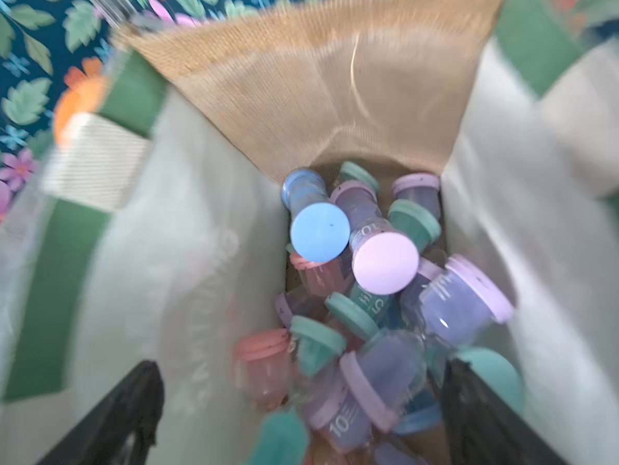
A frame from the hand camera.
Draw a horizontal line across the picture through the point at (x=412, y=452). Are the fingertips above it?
yes

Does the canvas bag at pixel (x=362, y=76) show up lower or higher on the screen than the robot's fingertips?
higher

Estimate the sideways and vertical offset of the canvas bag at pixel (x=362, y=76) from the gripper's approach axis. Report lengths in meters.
0.040 to the right; 0.050 up

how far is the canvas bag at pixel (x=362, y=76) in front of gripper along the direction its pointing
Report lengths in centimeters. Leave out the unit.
13.6

